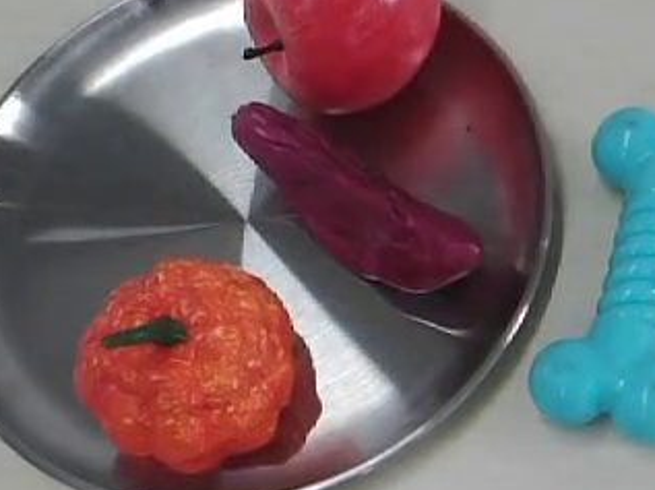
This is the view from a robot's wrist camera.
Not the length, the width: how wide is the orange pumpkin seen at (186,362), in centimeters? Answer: 7.8cm
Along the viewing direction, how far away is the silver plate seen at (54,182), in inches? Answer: 17.7in
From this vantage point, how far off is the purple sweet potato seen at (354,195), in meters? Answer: 0.390m
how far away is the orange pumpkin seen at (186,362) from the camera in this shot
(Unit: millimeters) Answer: 355mm
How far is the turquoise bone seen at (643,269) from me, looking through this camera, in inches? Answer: 14.8in
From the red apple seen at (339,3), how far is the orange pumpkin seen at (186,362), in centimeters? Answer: 15.1cm
